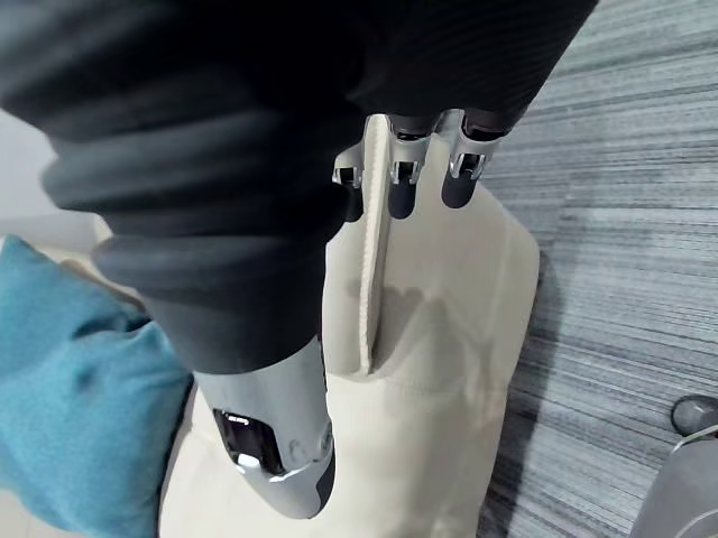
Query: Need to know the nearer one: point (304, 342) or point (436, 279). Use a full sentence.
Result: Between point (304, 342) and point (436, 279), the one more in the foreground is point (304, 342).
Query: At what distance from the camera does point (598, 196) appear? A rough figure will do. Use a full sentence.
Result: Relative to the camera, point (598, 196) sits at a depth of 53 cm.
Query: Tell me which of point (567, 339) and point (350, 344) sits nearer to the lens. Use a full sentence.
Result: In this photo, of point (567, 339) and point (350, 344), the one closer to the camera is point (350, 344).
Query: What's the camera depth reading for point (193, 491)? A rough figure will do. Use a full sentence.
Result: The photo places point (193, 491) at a depth of 41 cm.
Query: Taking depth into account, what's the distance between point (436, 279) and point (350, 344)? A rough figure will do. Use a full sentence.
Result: From point (436, 279) to point (350, 344) it is 12 cm.
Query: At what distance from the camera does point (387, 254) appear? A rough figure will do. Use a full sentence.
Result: Point (387, 254) is at a depth of 30 cm.
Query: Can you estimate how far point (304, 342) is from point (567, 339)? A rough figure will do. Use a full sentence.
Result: The distance from point (567, 339) to point (304, 342) is 58 cm.
